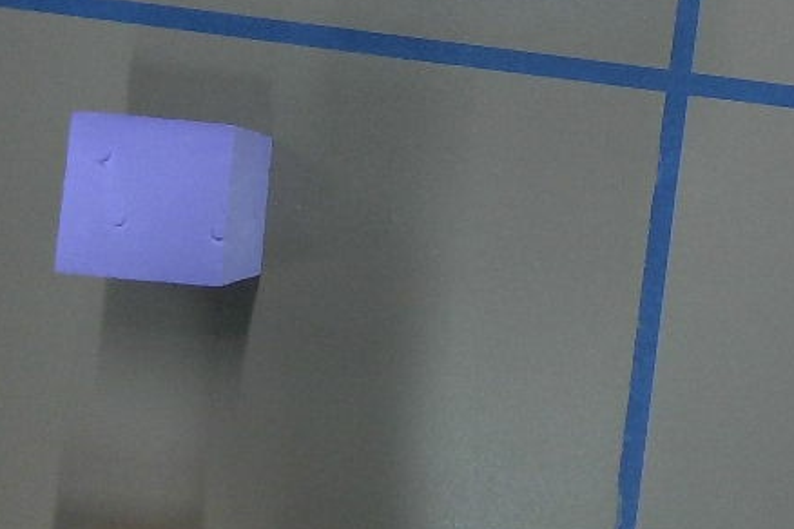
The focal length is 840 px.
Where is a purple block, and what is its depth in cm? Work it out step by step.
Pixel: (164, 201)
Opposite edges: (64, 191), (266, 210)
Size in pixels = √((266 - 64)² + (210 - 191)²) = 203 px
True size ≈ 7.9 cm
Depth = focal length · true size / size in pixels = 840 · 7.9 / 203 = 32.7 cm
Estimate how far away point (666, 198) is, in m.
0.375
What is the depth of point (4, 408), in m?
0.363
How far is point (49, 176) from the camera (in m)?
0.366
